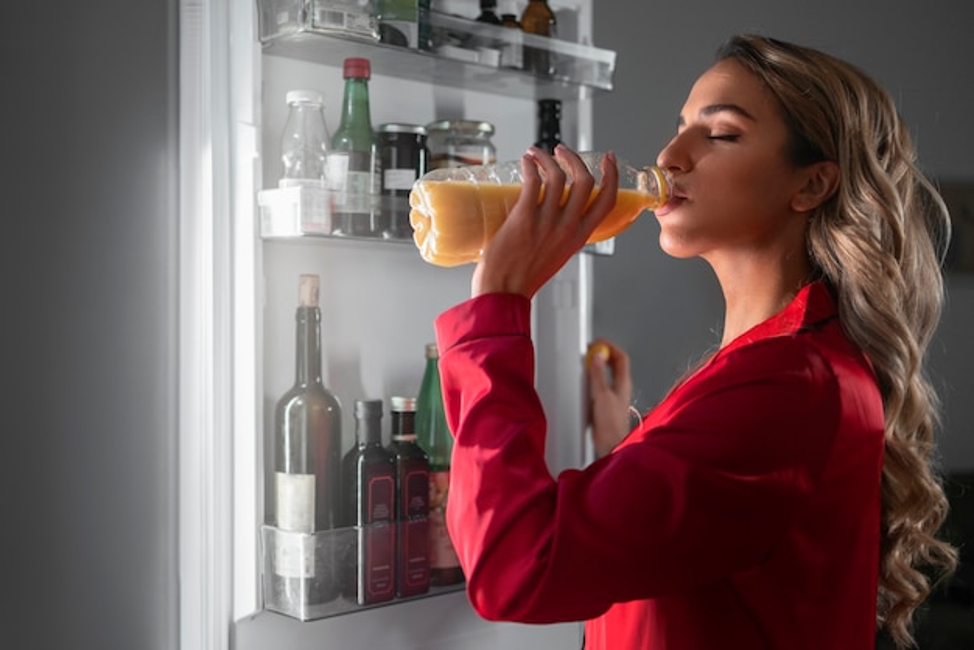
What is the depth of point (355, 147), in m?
1.520
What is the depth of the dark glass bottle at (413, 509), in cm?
156.5
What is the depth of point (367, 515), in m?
1.518
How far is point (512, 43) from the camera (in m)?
1.709
